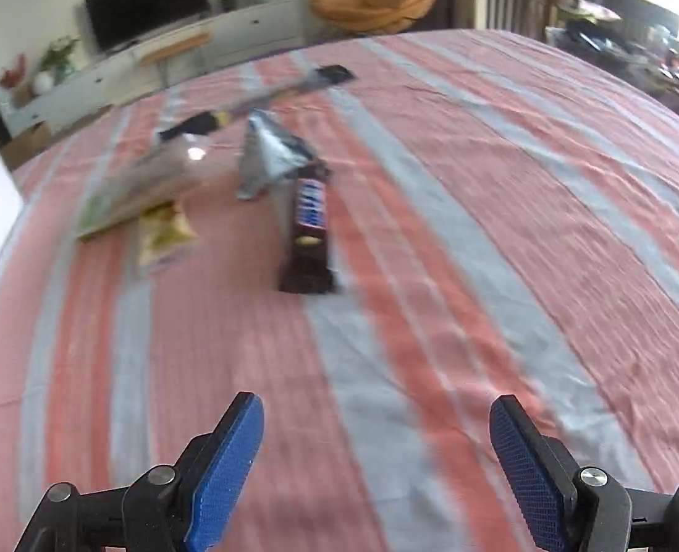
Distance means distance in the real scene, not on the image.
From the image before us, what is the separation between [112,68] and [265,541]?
2948mm

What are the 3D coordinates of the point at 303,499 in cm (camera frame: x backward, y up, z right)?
(-12.1, -8.1, -1.5)

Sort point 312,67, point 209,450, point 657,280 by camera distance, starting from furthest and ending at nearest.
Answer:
point 312,67
point 657,280
point 209,450

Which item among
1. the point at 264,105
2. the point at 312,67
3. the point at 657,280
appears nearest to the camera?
the point at 657,280

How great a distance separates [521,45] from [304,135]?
457 millimetres

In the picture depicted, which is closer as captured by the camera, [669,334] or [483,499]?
[483,499]

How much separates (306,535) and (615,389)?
0.459ft

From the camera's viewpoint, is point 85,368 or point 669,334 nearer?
point 669,334

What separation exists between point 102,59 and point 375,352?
3.04 meters

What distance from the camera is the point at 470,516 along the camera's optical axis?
0.11m

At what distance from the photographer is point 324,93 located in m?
0.37

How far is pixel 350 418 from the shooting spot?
0.465 ft

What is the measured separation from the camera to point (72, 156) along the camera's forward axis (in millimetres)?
401

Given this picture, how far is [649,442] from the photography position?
4.25 inches

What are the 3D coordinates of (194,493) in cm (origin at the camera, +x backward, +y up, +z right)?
(-6.7, -4.5, -3.2)

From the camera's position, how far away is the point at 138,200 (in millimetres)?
229

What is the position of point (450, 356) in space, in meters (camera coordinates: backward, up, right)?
(-0.154, -0.034, 0.046)

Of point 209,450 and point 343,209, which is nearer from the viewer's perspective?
point 209,450

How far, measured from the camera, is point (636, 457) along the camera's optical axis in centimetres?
10.6

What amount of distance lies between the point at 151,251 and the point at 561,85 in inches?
18.02

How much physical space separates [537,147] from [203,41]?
2.54 m

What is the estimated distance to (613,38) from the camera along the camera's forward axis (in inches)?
23.18

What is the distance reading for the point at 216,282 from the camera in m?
0.20
